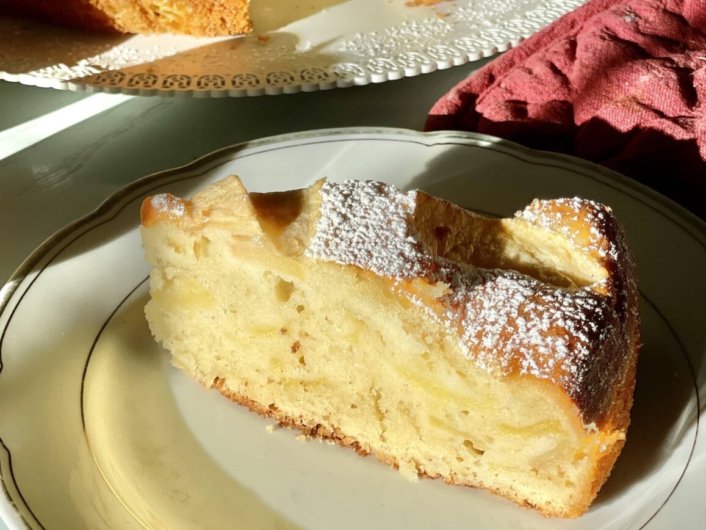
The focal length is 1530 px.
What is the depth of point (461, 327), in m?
0.333
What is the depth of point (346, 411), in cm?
35.9
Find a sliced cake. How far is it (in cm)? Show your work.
Pixel: (408, 328)
Endpoints: (146, 253), (633, 388)
Size in the image = √((633 - 146)² + (388 - 253)²) = 505 px
Real size ≈ 11.5 cm
Distance = focal length × real size / size in the image = 1530 × 11.5 / 505 = 34.8 cm
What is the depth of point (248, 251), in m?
0.352
